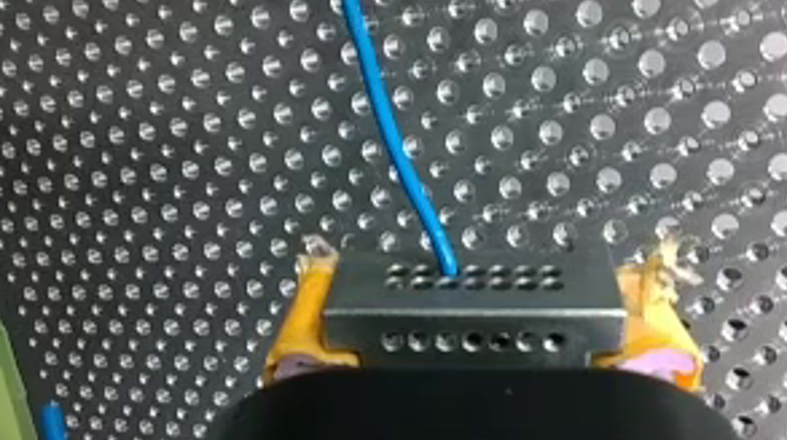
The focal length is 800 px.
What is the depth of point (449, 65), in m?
0.313
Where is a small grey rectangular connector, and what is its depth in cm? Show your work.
Location: (530, 312)
Endpoints: (326, 309), (624, 309)
Size in the image = 624 - 326 = 298 px
Real size ≈ 4.3 cm
Distance from the camera = focal length · real size / size in the image = 800 · 4.3 / 298 = 11.5 cm
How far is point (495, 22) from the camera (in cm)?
30.1
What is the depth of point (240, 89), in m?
0.356
